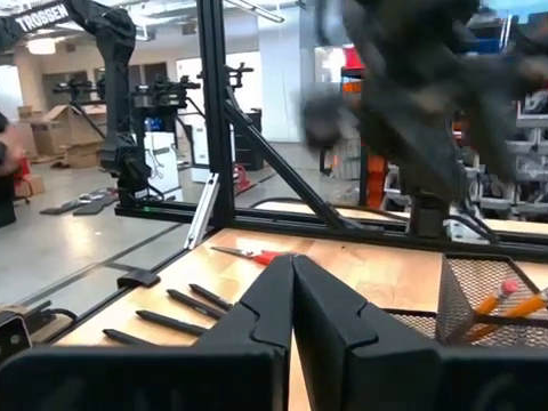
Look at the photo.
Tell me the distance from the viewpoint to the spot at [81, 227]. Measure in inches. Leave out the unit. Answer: 124.6
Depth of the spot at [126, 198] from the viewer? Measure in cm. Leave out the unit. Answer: 80.1
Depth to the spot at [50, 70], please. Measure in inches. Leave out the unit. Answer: 168.4
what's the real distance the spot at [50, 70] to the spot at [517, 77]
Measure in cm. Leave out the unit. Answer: 516.1
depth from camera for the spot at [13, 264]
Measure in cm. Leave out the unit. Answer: 248.4
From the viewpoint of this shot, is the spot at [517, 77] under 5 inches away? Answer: Nope.
